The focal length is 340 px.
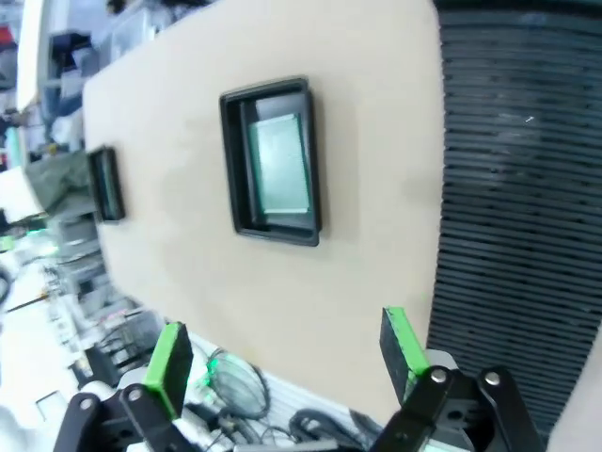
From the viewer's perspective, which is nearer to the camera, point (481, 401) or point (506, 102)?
point (481, 401)

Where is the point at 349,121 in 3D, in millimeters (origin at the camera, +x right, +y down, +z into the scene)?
(50, -120, 348)

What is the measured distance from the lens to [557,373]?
0.826 ft

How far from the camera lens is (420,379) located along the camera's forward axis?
0.094 metres

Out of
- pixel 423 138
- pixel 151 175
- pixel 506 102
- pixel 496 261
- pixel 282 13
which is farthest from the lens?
pixel 151 175

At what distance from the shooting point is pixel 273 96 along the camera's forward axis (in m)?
0.394

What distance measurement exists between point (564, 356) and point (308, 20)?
17.57 inches

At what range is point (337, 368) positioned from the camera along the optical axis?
457mm

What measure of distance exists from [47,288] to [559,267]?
290.5cm

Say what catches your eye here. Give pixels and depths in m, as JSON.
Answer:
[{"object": "long black ribbed rack", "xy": [517, 188], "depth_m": 0.248}]

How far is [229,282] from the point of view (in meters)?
0.550

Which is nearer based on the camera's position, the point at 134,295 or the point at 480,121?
the point at 480,121

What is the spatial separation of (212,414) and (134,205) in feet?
2.488

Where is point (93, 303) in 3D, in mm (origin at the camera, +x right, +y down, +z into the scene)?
(-1863, 620, 2631)

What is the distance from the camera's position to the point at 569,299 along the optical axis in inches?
9.30

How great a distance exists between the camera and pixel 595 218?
208 mm

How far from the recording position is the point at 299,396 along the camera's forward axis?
762mm

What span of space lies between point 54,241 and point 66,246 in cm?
9.8
